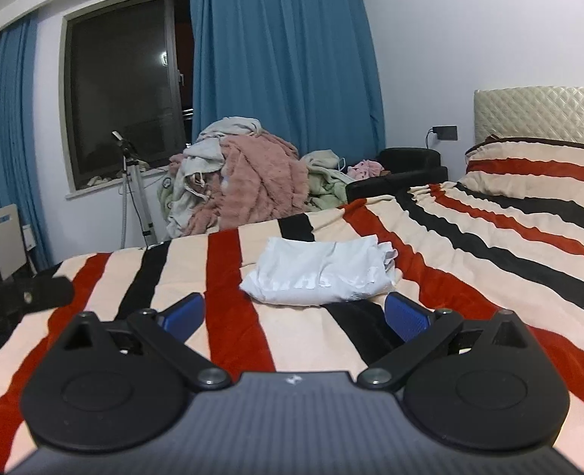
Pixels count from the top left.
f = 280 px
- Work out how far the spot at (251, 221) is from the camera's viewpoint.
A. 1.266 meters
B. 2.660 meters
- A. 1.266 meters
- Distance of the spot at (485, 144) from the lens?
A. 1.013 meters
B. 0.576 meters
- A. 1.013 meters
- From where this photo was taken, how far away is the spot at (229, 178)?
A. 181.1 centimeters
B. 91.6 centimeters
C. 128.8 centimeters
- C. 128.8 centimeters
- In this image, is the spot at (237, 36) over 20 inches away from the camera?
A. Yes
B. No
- A. Yes
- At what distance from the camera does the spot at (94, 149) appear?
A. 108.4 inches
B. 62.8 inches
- B. 62.8 inches
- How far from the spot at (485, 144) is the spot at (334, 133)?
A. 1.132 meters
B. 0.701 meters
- A. 1.132 meters
